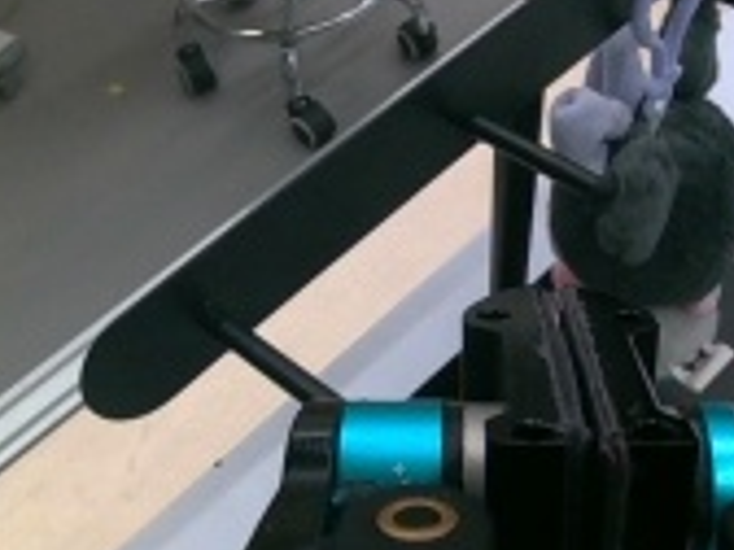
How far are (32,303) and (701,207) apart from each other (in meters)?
1.134

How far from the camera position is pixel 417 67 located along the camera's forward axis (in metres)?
1.419

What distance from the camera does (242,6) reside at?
1503 mm

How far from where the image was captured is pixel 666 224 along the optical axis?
0.247 meters

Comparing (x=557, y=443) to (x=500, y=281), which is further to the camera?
(x=500, y=281)

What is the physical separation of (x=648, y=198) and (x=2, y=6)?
1589 mm

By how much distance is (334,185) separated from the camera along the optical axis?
18.4cm

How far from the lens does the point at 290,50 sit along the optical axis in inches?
53.21

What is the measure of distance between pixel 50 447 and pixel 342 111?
1038mm

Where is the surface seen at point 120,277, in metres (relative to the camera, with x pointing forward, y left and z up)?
(1.265, 0.315, -0.004)

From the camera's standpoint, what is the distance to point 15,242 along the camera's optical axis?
4.339 ft

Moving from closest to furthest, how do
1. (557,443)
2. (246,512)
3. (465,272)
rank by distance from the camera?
1. (557,443)
2. (246,512)
3. (465,272)

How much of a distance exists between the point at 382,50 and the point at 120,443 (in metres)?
1.140

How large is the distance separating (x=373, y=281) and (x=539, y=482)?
0.337m

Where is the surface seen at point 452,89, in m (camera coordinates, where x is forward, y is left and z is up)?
(0.193, -0.018, 0.037)

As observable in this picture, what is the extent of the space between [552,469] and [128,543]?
0.985 feet

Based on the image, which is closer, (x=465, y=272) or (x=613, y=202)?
(x=613, y=202)

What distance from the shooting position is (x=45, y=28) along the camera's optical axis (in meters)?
1.574

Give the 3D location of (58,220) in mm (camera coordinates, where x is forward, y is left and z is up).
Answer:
(1332, 412, 72)

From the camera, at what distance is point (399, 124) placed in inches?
7.44

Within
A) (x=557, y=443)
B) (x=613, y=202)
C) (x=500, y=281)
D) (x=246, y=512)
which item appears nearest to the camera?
(x=557, y=443)

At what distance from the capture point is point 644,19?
0.215 metres

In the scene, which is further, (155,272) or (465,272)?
(155,272)
